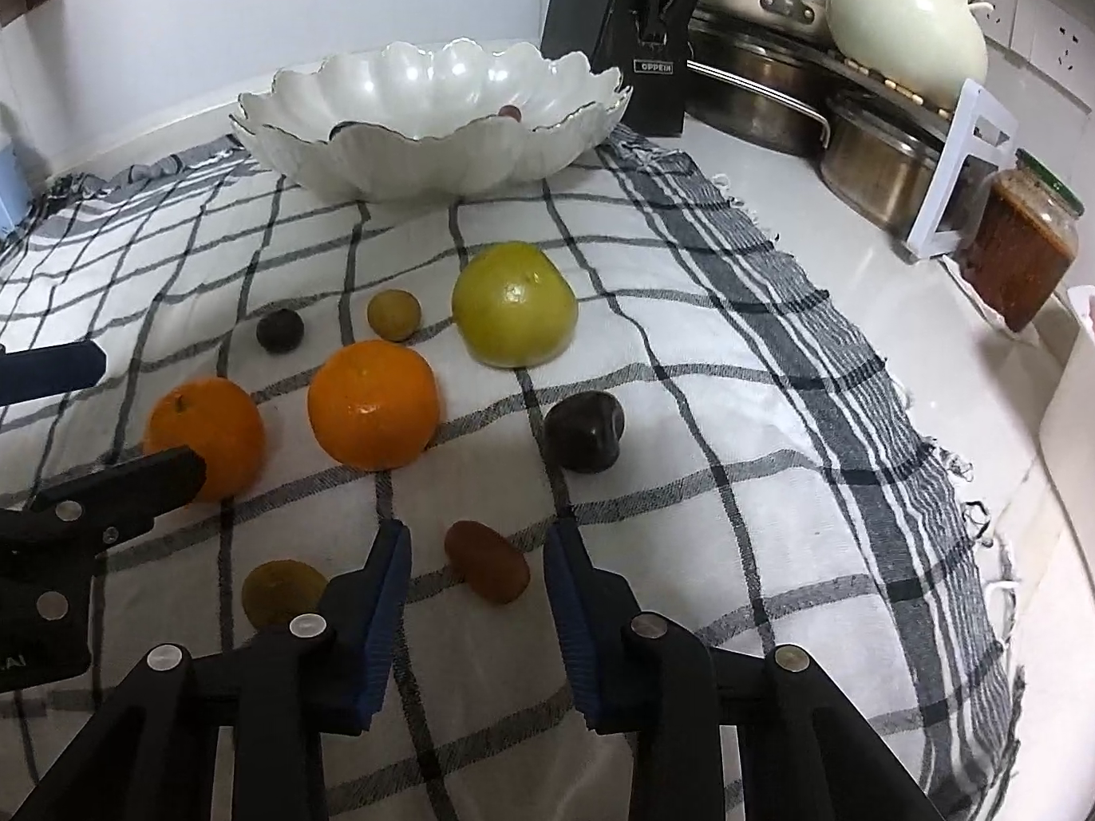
If the camera moved only as far as the black knife block seen at x=654, y=65 is away, would it still fall short of the oblong reddish-brown fruit seen at x=487, y=560?
A. yes B. no
=> B. no
Leave the rightmost of the two items and take the other. Which one gets taken, the oblong reddish-brown fruit seen at x=487, y=560 or the black knife block seen at x=654, y=65?
A. the oblong reddish-brown fruit B. the black knife block
=> A. the oblong reddish-brown fruit
Is pulling the oblong reddish-brown fruit seen at x=487, y=560 to the right in the photo a way to move it away from the black knife block seen at x=654, y=65?
A. yes B. no
=> B. no
If they were matching objects, which would take up fewer pixels in this wrist-camera shot, the oblong reddish-brown fruit seen at x=487, y=560 or the black knife block seen at x=654, y=65?
A. the oblong reddish-brown fruit B. the black knife block
=> B. the black knife block
